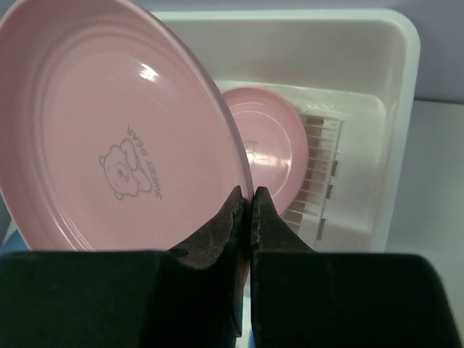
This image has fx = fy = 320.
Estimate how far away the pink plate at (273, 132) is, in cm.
43.6
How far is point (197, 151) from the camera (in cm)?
16.0
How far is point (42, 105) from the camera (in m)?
0.196
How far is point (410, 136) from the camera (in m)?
0.412
